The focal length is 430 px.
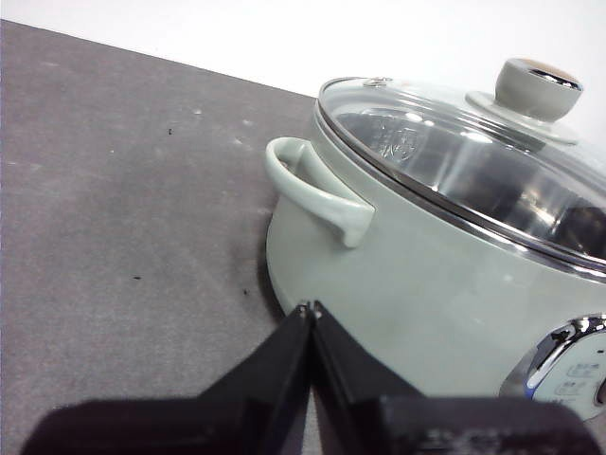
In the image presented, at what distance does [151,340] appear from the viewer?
0.261 metres

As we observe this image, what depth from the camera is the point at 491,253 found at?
19.0 cm

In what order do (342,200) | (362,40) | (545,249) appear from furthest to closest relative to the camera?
(362,40) > (342,200) > (545,249)

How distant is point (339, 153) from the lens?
0.757 ft

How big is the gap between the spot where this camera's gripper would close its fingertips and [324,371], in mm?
37

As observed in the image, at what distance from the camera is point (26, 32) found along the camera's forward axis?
606 mm

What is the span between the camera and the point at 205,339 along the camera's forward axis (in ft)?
0.893

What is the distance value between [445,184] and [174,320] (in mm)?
228

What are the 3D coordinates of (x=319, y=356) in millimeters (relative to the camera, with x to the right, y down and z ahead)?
(2, 30, 102)

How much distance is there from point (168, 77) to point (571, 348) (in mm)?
601

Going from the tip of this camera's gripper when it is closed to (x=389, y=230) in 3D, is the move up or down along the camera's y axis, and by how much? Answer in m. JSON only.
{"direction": "up", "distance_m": 0.026}

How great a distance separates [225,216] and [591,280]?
28.1 cm

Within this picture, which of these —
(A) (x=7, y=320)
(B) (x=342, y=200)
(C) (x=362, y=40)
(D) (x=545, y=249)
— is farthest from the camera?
(C) (x=362, y=40)

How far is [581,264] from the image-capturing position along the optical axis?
19.1 centimetres

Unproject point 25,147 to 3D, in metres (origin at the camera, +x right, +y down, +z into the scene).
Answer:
(-0.252, -0.071, 0.382)

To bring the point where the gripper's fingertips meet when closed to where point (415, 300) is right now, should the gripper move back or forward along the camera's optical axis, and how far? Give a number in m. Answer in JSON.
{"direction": "forward", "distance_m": 0.082}

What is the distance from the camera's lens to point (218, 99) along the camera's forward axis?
61.2 cm

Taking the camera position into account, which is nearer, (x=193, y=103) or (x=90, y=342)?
(x=90, y=342)

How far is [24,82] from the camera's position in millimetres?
482

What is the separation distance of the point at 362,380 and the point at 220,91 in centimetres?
61.9

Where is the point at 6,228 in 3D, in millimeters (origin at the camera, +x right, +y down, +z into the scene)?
(-210, 1, 299)

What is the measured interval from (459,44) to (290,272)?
0.668 meters

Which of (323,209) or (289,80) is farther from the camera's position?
(289,80)

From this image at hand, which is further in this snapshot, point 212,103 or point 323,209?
point 212,103

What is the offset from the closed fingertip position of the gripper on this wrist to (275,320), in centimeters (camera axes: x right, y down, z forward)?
(-2.5, 3.8, 16.9)

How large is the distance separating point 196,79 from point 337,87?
419 millimetres

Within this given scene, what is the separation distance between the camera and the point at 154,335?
0.868ft
